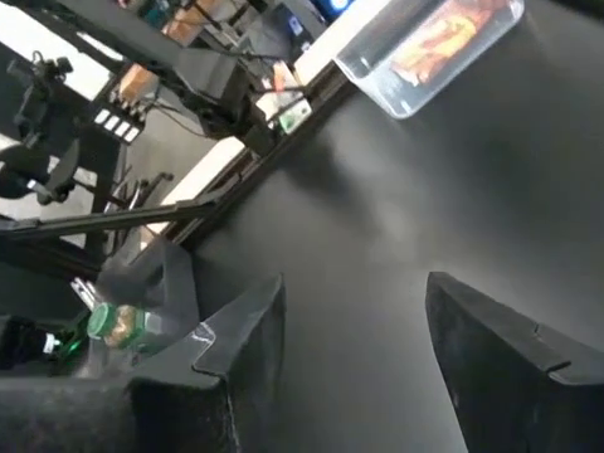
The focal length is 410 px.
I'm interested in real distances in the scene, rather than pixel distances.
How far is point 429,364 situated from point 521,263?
0.363ft

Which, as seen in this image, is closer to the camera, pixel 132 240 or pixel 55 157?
pixel 132 240

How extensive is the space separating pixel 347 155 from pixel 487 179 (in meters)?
0.193

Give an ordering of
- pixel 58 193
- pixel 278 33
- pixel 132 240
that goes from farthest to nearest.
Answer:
pixel 58 193 → pixel 278 33 → pixel 132 240

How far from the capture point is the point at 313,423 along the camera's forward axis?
0.386m

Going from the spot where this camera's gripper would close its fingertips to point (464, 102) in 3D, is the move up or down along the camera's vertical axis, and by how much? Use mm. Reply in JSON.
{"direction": "up", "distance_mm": 150}

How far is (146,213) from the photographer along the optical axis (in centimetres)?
63.4

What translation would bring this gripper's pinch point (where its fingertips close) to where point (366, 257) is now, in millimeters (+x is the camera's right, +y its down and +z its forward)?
(52, 14, 319)

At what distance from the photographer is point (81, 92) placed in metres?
1.864

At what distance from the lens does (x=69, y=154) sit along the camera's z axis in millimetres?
2697

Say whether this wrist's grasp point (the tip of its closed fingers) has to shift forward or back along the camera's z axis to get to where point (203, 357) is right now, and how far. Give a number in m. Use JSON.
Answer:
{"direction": "back", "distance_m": 0.044}

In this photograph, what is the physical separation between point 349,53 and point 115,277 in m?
0.496

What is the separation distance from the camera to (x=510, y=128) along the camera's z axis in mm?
375

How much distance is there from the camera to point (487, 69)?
422 millimetres

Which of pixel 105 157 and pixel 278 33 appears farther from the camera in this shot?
pixel 105 157

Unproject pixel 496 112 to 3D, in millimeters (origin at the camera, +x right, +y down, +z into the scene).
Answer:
(193, -113, 393)

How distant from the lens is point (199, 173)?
30.56 inches

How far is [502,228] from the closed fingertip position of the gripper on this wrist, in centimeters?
27.8

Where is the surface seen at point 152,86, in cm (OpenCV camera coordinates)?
(-55.6, -52.7, 156.6)

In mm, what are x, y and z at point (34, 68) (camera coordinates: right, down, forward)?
(-1064, -630, 1683)

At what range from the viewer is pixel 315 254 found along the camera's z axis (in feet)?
1.580

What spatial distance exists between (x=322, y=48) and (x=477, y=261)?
47.8 cm

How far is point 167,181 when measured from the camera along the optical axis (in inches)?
120.52

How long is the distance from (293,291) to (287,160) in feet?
0.712

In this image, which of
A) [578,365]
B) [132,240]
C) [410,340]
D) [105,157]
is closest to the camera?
[578,365]

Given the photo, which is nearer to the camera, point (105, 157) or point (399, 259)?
point (399, 259)

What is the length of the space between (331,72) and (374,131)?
15.7 cm
